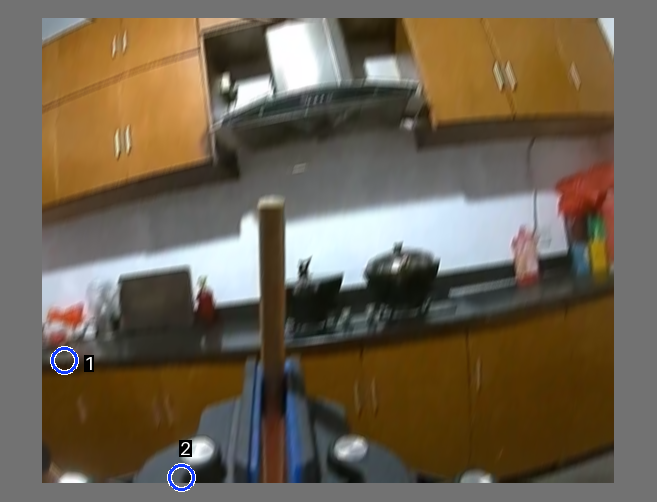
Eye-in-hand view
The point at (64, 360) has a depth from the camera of 1.39 m.
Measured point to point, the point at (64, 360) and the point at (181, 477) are 1.74 m apart.
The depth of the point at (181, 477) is 0.06 m.
